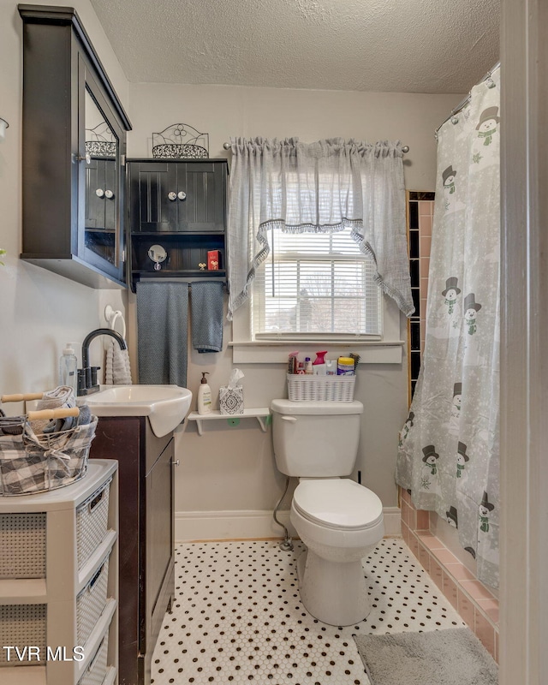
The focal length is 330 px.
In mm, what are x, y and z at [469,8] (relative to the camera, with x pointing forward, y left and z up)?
(1443, -866, 1476)

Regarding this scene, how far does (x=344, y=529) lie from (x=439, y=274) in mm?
1264

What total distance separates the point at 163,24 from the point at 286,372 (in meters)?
1.79

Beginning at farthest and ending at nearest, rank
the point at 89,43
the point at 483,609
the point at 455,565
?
the point at 455,565, the point at 483,609, the point at 89,43

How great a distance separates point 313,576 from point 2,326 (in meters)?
1.46

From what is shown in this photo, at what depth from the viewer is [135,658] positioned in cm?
94

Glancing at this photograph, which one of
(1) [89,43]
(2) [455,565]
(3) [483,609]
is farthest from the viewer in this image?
(2) [455,565]

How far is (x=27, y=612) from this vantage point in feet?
2.09

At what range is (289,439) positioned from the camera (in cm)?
171

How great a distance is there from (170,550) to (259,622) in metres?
0.46

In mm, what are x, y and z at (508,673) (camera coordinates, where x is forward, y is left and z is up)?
(408, -293, -414)

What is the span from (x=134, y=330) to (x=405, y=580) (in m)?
1.89

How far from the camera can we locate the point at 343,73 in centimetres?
179

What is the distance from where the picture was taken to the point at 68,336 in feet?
4.11

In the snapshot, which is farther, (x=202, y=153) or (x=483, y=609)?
(x=202, y=153)

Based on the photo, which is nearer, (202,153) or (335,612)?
(335,612)

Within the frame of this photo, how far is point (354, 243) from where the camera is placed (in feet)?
6.34

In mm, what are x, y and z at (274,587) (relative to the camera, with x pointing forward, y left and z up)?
(1497, -2, -1126)

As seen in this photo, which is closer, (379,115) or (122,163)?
(122,163)

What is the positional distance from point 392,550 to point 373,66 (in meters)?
2.62

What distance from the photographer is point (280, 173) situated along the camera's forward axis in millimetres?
1804

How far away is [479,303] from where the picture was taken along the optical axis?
1319 mm

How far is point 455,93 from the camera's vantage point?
6.43 feet
